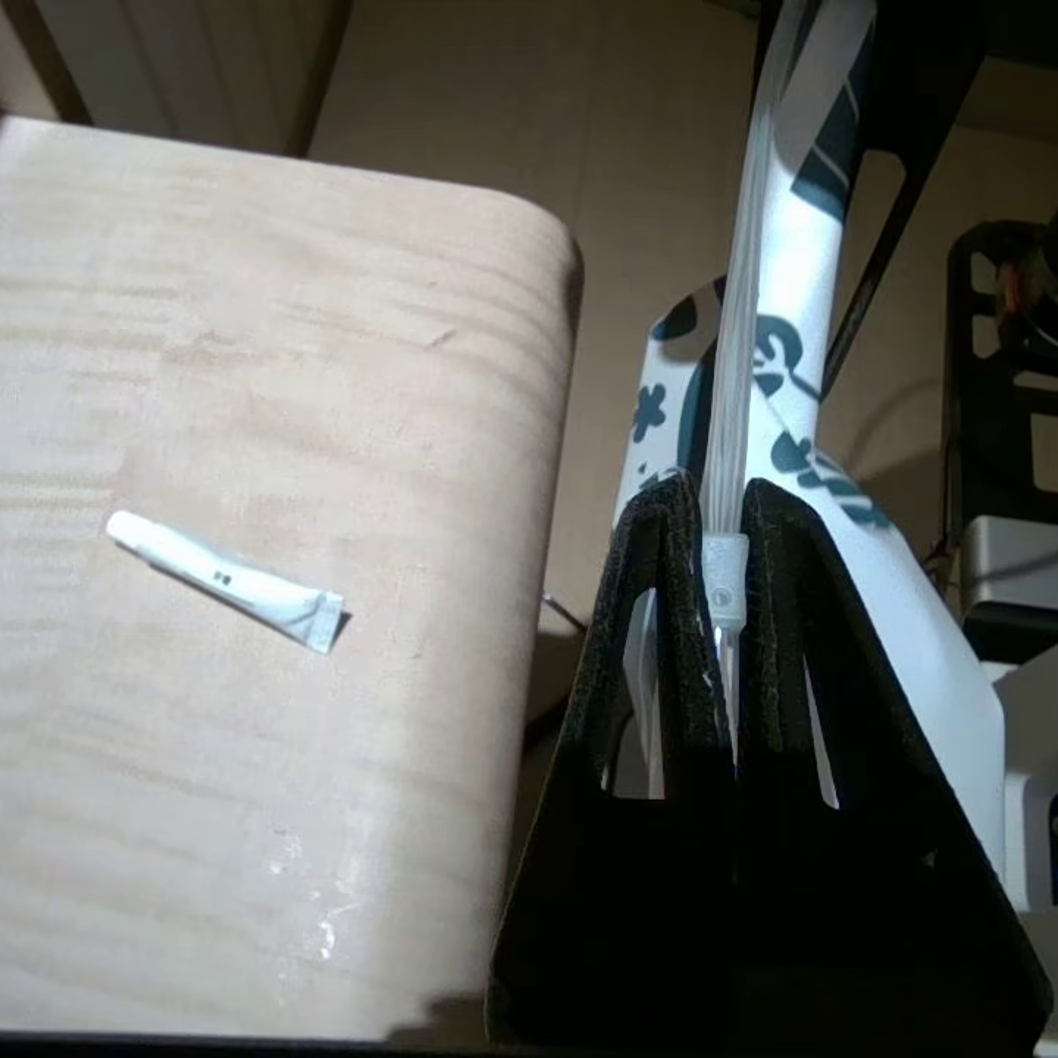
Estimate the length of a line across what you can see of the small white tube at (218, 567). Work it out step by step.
Physical span ≈ 7.5 cm
Opposite edges: (111, 514), (337, 627)
Span in pixels = √((337 − 111)² + (627 − 514)²) = 253 px
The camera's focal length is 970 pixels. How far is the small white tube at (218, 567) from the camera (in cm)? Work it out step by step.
Distance from the camera = focal length × physical span / span in pixels = 970 × 7.5 / 253 = 28.8 cm
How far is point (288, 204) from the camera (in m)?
0.344
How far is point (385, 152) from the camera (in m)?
1.278
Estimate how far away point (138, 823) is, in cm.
25.8
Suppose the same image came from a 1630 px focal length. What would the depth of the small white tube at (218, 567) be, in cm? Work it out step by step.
Distance from the camera = focal length × physical span / span in pixels = 1630 × 7.5 / 253 = 48.3 cm
